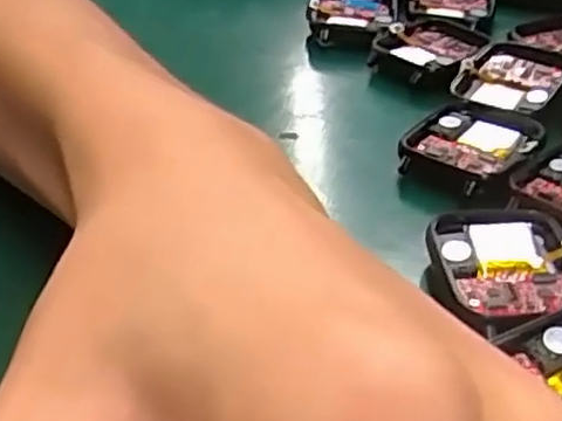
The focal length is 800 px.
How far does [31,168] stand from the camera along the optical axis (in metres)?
0.202

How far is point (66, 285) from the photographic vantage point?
13.2 centimetres

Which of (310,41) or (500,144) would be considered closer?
(500,144)

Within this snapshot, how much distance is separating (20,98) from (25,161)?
1.6 cm

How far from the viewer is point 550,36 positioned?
32.0cm

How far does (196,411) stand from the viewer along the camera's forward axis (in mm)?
102

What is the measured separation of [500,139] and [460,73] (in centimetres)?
4.2

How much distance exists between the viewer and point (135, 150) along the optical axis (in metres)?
0.157

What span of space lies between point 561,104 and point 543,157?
3.5 cm

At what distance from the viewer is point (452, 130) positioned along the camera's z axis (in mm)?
262

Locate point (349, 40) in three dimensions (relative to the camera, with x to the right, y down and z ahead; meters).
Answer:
(0.028, -0.071, 0.328)

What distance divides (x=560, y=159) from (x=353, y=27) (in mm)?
120

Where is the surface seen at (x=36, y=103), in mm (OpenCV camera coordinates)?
(-57, -25, 190)

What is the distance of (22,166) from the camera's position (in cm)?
20.5

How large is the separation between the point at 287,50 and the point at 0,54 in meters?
0.158

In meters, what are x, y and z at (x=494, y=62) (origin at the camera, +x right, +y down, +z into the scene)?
(0.081, -0.056, 0.298)

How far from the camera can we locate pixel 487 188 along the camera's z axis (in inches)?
9.19

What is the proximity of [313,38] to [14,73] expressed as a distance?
0.160m

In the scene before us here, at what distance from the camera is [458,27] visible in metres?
0.327
